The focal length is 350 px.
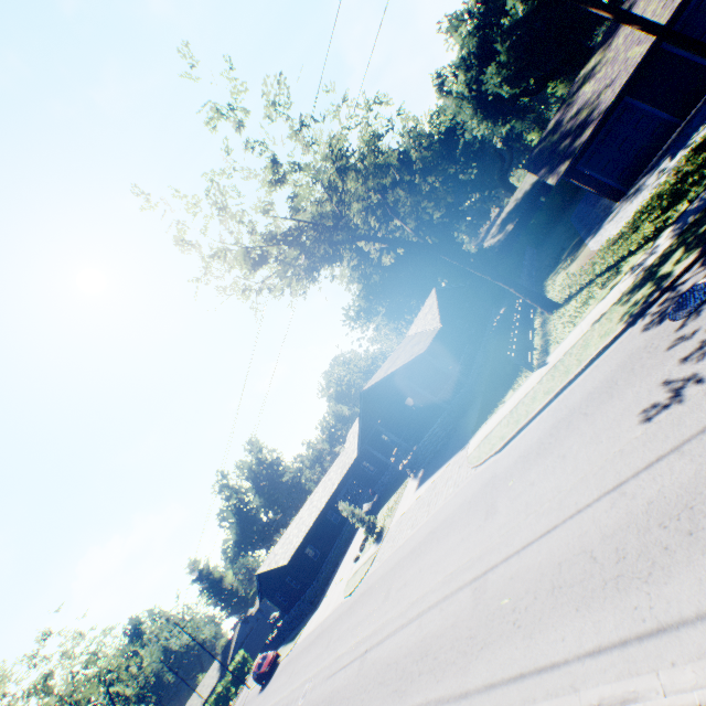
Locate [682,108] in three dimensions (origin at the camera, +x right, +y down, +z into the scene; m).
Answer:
(15.99, -11.86, 17.14)

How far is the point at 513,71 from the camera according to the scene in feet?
140

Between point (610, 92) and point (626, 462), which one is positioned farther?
point (610, 92)

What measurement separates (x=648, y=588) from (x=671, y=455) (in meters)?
2.31

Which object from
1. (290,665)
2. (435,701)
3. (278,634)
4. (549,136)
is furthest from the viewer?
(278,634)

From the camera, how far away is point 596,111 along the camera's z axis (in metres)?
18.1

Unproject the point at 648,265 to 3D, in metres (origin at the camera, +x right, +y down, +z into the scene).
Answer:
(9.38, -2.79, 11.23)

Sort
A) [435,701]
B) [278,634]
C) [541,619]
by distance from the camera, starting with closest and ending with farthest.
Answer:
[541,619], [435,701], [278,634]

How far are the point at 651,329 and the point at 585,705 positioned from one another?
821 centimetres

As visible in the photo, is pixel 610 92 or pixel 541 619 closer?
pixel 541 619

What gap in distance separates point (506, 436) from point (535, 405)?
66.6 inches

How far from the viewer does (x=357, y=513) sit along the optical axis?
2745 cm

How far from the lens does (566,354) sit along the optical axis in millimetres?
13039

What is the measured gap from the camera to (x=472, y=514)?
40.9 feet

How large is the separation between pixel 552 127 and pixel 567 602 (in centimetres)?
2651

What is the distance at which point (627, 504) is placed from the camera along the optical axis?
6.39 meters

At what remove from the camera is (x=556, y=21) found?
42.5 metres

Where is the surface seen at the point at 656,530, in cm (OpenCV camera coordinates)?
(478, 278, 555)

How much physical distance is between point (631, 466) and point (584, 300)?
10.3m

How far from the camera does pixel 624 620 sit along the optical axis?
17.0 ft

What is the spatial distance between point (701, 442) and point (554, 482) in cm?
374

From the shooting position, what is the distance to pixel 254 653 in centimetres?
6359

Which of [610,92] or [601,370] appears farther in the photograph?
[610,92]
